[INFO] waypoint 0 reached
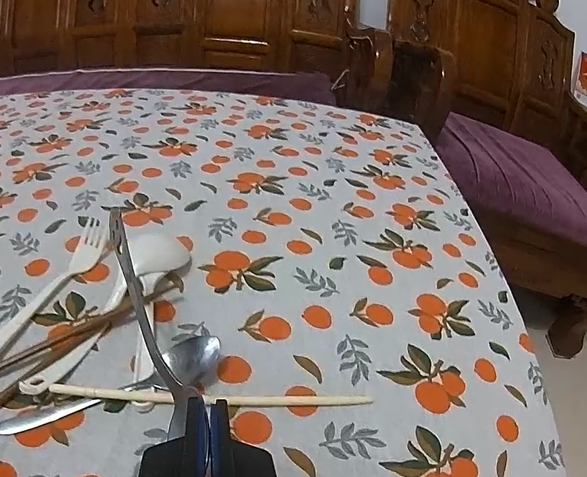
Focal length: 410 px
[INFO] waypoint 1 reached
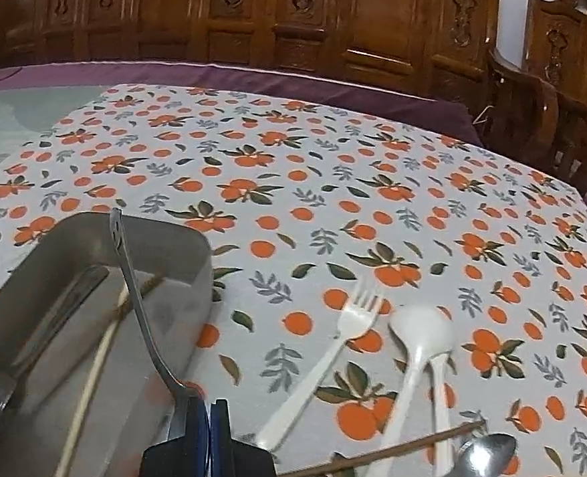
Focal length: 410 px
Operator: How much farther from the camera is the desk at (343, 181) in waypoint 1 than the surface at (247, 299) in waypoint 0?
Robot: 17.3 cm
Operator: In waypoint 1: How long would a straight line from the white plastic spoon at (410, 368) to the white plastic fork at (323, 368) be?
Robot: approx. 6.0 cm
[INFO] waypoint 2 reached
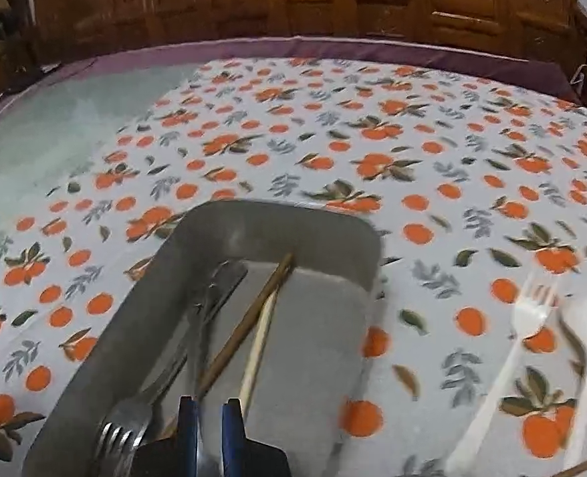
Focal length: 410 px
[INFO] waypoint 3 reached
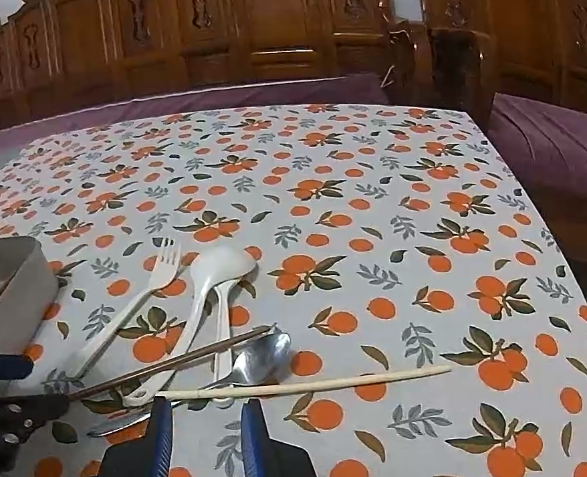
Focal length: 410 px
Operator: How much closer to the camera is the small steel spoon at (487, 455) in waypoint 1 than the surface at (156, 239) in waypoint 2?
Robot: 12.4 cm
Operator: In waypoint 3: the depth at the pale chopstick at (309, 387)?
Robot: approx. 24.6 cm
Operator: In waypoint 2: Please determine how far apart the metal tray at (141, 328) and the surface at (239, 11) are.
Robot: approx. 131.7 cm
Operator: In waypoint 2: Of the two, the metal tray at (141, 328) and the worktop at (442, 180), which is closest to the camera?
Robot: the metal tray
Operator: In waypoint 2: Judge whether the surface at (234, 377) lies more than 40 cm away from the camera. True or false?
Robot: false
